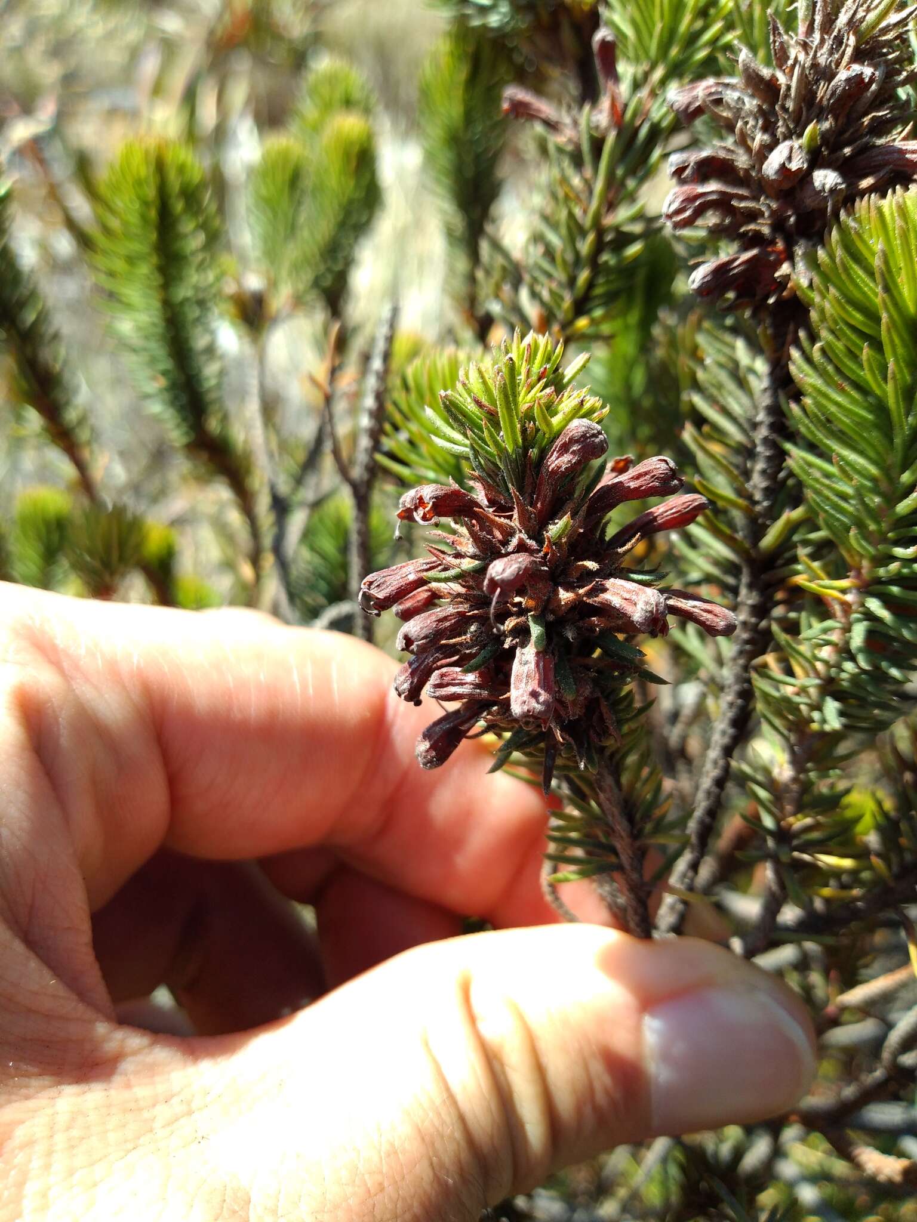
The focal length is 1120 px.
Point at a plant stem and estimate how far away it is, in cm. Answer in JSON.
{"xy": [745, 630], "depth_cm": 14.3}
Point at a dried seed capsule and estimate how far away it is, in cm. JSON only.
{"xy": [568, 461], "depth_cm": 10.9}
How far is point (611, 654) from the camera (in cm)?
11.6
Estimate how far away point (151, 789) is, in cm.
18.5
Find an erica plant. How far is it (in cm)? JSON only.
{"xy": [542, 592], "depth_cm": 11.2}
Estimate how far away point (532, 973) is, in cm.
16.5
